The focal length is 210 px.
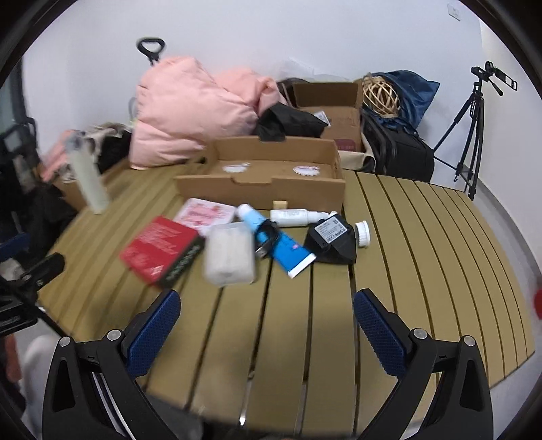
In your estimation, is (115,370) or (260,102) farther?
(260,102)

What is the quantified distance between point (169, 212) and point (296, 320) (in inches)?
12.28

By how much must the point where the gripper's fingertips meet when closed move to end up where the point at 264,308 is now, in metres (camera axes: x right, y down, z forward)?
(-0.004, 0.060, 0.114)

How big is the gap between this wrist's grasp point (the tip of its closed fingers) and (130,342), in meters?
0.09

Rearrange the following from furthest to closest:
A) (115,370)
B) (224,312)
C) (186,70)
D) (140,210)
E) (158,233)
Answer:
1. (186,70)
2. (140,210)
3. (158,233)
4. (224,312)
5. (115,370)

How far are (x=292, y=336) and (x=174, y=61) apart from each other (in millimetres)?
876

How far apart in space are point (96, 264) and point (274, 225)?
1.110 ft

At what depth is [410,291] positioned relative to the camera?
0.23 metres

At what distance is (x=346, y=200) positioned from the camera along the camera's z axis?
384 millimetres

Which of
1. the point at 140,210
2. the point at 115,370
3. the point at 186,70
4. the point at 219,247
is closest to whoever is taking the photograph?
the point at 115,370

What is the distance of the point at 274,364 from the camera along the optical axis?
0.19 meters

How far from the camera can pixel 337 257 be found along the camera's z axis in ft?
0.90

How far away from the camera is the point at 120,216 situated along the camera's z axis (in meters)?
0.39

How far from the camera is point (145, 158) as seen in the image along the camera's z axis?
20.53 inches

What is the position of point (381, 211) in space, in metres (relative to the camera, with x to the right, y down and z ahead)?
(0.219, -0.034, 0.356)

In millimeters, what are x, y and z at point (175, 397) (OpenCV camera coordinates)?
(-99, 182, 153)

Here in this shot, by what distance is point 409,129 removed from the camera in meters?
0.62

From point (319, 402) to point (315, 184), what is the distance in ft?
0.96

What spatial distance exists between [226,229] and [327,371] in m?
0.22

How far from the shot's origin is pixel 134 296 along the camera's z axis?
246 mm

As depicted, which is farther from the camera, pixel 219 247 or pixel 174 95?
pixel 174 95

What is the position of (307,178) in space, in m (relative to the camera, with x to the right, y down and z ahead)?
(0.062, -0.079, 0.313)

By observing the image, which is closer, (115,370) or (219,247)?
(115,370)

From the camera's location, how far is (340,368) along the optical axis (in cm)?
17.6

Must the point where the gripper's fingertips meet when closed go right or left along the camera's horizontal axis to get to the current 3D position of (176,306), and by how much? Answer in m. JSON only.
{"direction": "left", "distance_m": 0.049}

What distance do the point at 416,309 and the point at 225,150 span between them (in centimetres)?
52.7

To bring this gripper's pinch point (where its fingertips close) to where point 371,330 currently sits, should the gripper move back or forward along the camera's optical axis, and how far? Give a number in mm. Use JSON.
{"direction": "back", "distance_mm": 48}
